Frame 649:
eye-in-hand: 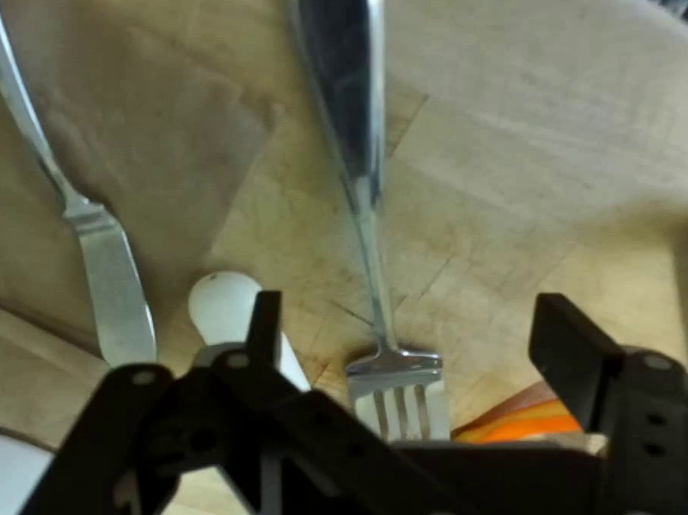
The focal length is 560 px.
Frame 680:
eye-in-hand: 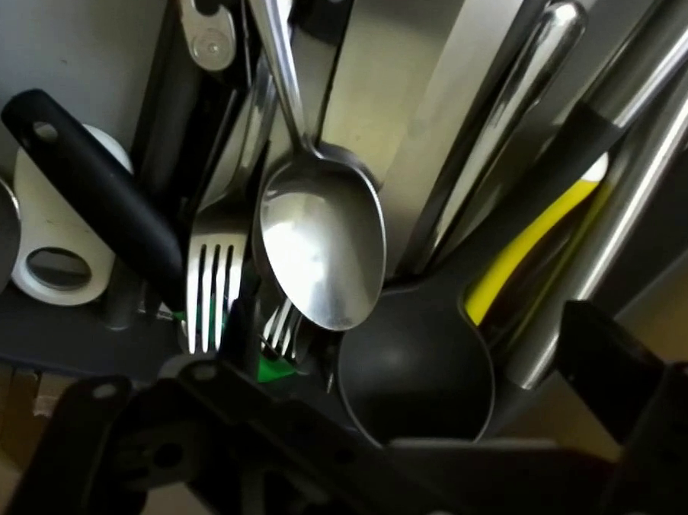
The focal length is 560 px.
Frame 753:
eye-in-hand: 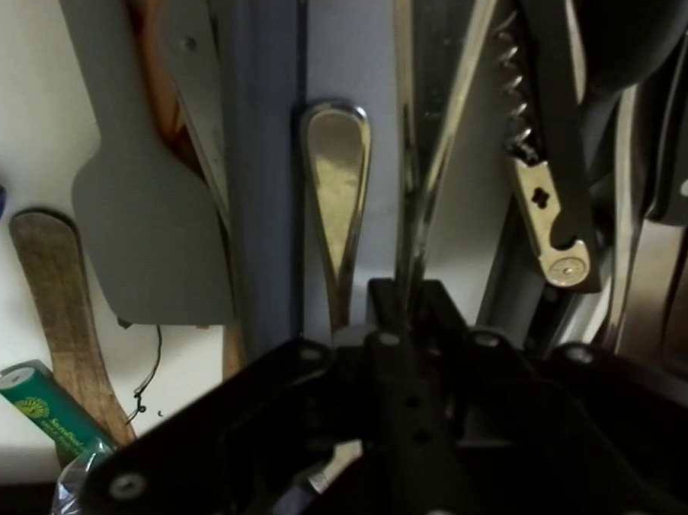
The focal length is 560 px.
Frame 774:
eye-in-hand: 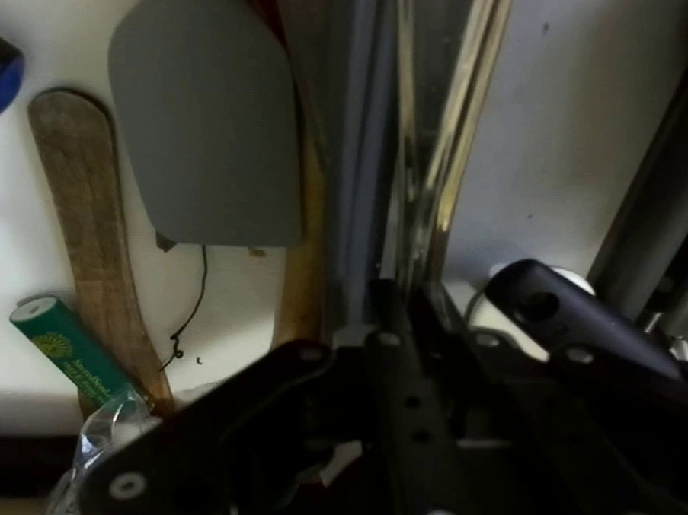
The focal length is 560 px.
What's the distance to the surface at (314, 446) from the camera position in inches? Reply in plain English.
Estimated at 4.8 in.

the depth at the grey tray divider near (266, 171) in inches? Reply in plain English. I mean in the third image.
That's 7.0 in.

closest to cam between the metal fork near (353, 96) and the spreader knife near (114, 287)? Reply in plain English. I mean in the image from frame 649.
The metal fork is in front.

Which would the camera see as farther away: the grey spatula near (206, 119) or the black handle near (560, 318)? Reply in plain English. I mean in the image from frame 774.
That's the black handle.

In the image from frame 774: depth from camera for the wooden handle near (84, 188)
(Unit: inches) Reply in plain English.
I'd estimate 7.8 in.

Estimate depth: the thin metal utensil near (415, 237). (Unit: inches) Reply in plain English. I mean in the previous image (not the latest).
I'd say 6.2 in.

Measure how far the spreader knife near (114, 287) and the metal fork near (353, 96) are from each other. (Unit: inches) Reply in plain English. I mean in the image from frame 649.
Around 4.5 in.

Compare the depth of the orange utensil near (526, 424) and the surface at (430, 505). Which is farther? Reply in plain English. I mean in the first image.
The orange utensil near (526, 424) is farther.

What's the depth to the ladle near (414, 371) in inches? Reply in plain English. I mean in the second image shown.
Estimated at 11.4 in.

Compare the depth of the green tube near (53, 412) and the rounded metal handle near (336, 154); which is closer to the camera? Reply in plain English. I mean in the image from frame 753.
Should be the rounded metal handle.

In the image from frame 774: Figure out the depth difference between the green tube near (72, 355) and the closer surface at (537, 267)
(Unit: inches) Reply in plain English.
Roughly 1.7 in farther from the camera.

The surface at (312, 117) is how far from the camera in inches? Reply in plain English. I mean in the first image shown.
Depth: 6.8 in.

